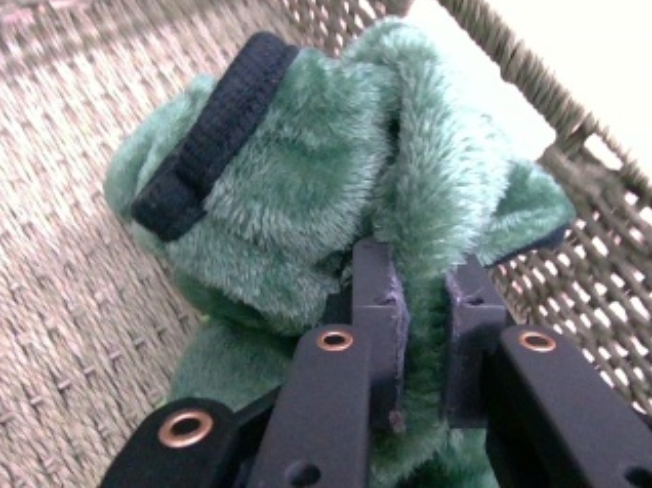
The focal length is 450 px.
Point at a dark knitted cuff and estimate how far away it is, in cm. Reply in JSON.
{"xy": [169, 212], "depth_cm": 11.4}
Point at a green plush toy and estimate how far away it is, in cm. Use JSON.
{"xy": [310, 154], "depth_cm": 11.4}
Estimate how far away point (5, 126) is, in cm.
21.8
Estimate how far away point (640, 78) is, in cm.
32.7
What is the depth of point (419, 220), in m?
0.095
